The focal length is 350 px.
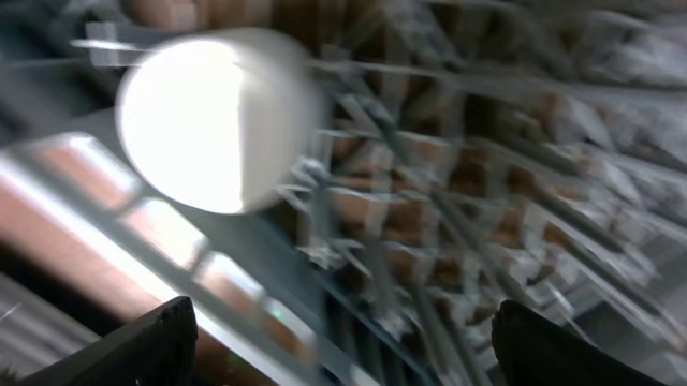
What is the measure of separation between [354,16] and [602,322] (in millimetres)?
269

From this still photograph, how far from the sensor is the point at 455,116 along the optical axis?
0.212 metres

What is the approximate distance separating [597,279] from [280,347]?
9.34 inches

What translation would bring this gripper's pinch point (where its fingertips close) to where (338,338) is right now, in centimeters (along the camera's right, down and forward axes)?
(-0.4, 5.6, 12.0)

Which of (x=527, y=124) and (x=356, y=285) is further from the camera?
(x=356, y=285)

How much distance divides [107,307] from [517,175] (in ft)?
1.008

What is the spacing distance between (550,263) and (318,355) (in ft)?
0.618

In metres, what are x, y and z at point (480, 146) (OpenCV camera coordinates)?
(0.086, -0.030, 0.222)

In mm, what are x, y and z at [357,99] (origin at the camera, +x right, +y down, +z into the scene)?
(7, -53, 197)

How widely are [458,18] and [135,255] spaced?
194 mm

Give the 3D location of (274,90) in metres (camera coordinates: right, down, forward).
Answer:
(-0.022, -0.032, 0.108)

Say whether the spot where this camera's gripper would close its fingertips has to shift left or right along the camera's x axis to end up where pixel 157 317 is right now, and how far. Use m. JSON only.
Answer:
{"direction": "left", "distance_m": 0.042}

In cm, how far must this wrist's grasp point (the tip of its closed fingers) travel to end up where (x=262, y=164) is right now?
5.5

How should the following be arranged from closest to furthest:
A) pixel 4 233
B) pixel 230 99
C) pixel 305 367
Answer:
pixel 230 99 < pixel 305 367 < pixel 4 233

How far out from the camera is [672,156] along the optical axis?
231mm

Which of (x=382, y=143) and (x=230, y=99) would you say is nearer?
(x=230, y=99)

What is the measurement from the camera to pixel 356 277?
0.250m

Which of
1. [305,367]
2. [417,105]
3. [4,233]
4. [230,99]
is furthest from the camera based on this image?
[4,233]

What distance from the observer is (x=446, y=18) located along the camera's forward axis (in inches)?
7.39

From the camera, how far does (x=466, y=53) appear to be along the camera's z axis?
0.196 m

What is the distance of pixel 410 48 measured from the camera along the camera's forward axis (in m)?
0.192

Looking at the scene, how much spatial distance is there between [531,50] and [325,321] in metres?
0.201

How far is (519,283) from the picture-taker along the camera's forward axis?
0.877 feet

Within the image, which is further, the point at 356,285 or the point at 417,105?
the point at 356,285

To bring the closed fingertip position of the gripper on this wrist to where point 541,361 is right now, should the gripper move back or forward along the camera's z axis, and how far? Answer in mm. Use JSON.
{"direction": "back", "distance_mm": 22}

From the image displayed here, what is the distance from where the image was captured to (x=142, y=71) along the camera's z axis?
102 millimetres

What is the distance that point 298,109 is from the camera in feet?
0.376
